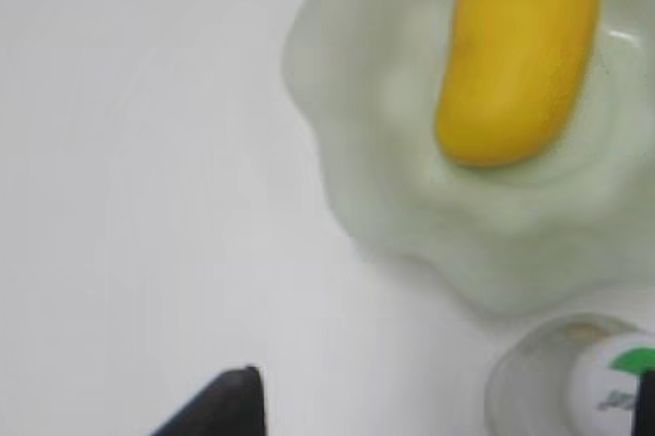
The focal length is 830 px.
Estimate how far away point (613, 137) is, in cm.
39.0
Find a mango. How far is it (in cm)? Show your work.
Pixel: (525, 12)
Edges: (452, 36), (586, 63)
Size in pixels = √((586 − 452)² + (63 − 36)²) = 137 px
Physical size ≈ 5.9 cm
Depth = focal length × physical size / size in pixels = 830 × 5.9 / 137 = 35.7 cm
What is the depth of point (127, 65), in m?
0.406
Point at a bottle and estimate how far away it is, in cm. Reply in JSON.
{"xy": [601, 367], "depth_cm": 20.3}
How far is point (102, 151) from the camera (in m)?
0.396
